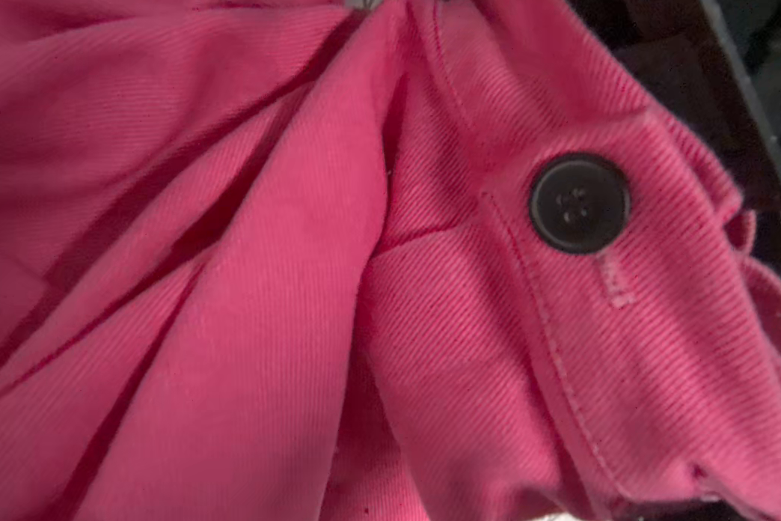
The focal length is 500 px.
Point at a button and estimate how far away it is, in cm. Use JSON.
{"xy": [579, 202], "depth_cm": 9.7}
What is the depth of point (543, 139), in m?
0.102
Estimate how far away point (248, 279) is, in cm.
12.1
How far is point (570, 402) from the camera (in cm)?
10.1
